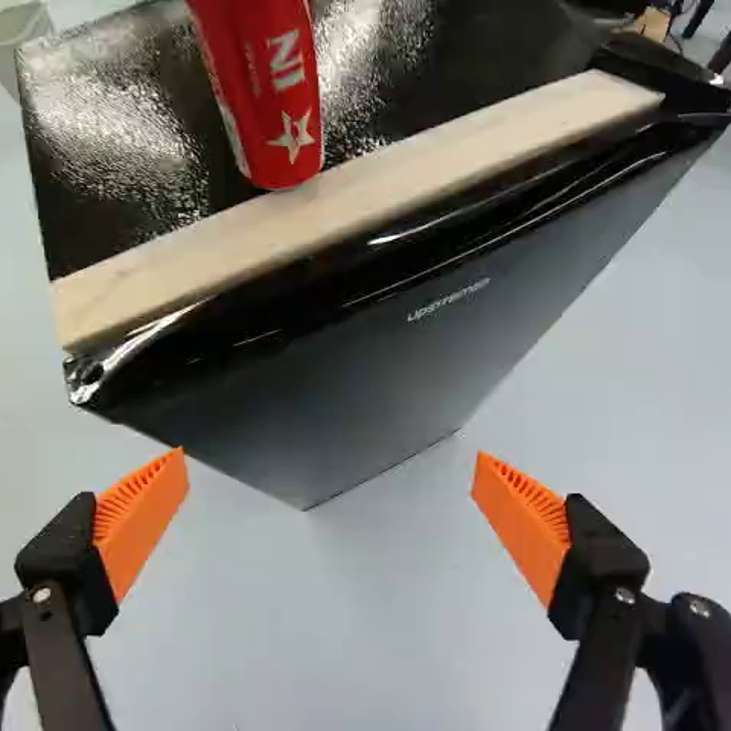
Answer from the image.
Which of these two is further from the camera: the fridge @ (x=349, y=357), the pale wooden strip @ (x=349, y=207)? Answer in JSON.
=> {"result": "fridge"}
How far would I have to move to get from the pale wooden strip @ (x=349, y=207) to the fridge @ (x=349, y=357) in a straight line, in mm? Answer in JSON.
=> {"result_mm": 105}
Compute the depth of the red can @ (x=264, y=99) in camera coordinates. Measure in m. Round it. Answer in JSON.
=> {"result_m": 0.19}
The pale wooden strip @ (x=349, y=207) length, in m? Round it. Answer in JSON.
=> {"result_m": 0.43}
